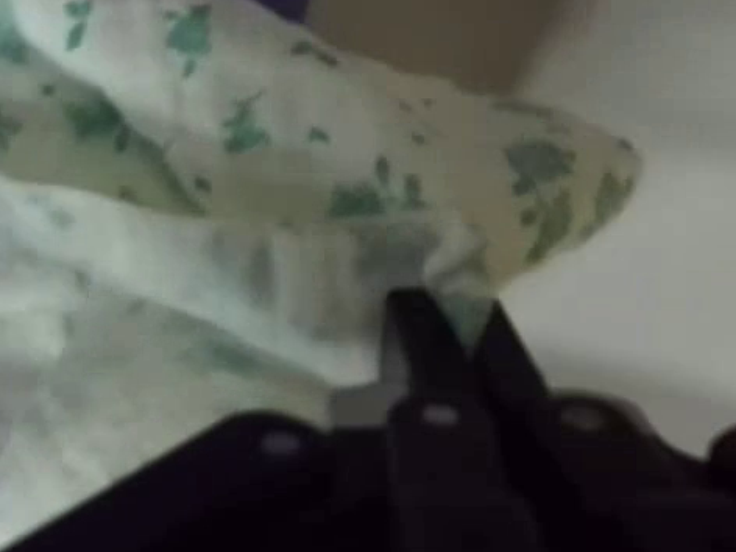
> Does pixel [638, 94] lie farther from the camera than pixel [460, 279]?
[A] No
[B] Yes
B
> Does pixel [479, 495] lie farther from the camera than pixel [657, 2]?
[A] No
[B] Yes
A
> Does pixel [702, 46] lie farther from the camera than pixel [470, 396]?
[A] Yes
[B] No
A
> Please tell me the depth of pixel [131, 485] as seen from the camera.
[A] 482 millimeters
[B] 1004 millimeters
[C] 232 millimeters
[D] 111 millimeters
D
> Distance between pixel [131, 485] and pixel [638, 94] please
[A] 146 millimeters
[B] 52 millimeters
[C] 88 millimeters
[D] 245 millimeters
D
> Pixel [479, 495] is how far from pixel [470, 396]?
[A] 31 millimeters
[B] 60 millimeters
A
